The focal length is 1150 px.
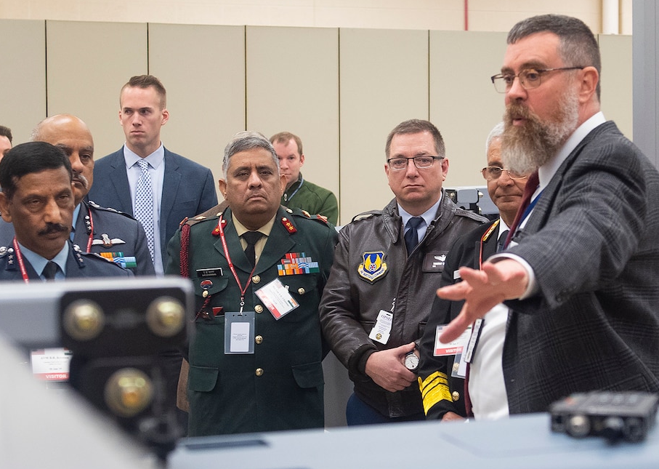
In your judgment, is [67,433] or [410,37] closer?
[67,433]

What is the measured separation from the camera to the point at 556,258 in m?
1.37

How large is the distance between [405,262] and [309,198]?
2091 millimetres

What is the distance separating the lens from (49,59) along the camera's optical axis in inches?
256

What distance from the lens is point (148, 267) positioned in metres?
3.30

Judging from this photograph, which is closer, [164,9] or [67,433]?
[67,433]

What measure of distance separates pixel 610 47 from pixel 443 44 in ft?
3.86

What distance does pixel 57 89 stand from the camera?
654 centimetres

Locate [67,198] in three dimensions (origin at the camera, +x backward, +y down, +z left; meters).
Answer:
(-2.66, -0.08, 0.60)

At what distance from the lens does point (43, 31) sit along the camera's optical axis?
6.50 metres

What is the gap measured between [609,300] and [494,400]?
260mm

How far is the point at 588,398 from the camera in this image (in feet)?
2.82

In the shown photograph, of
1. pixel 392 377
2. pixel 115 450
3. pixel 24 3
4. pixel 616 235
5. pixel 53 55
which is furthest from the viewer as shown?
pixel 24 3

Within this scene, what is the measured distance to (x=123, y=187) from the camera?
453cm

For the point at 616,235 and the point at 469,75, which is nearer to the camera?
the point at 616,235

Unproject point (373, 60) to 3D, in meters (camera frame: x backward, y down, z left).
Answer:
(-7.03, -1.06, -0.27)

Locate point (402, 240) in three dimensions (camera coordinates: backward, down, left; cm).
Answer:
(-319, 2, -20)

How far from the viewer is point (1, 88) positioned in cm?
645

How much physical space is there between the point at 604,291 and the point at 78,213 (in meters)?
2.04

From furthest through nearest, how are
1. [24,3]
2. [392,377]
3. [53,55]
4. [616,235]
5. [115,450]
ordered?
[24,3]
[53,55]
[392,377]
[616,235]
[115,450]

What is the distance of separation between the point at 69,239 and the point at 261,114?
4.18 meters

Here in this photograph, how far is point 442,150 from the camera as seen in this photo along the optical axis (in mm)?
3365

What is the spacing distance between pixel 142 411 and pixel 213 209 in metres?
2.71
